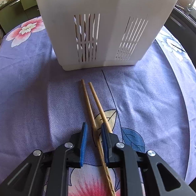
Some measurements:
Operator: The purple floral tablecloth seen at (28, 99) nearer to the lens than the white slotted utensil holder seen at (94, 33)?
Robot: no
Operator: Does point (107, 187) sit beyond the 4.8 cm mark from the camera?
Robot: yes
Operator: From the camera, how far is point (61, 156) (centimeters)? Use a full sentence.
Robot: Looking through the camera, point (61, 156) is about 5.9 cm away.
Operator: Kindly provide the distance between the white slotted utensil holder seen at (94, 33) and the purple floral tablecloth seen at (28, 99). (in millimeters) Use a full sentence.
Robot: In the real scene, the white slotted utensil holder seen at (94, 33) and the purple floral tablecloth seen at (28, 99) are separated by 135 mm, point to point.
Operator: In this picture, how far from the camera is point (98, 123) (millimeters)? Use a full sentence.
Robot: The estimated depth of point (98, 123) from the camera is 133 mm.
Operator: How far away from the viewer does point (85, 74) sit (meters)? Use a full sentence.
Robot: Looking through the camera, point (85, 74) is about 0.155 m away.
